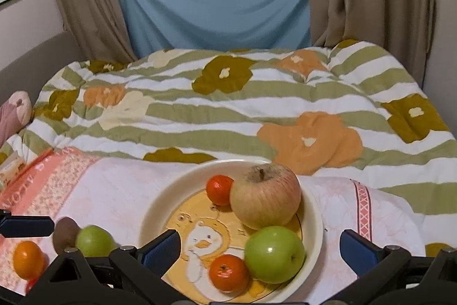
grip width for the green apple at (274, 252) = 2.1 inches
nearest to cam (the plate at (182, 207)|the green apple at (274, 252)) = the green apple
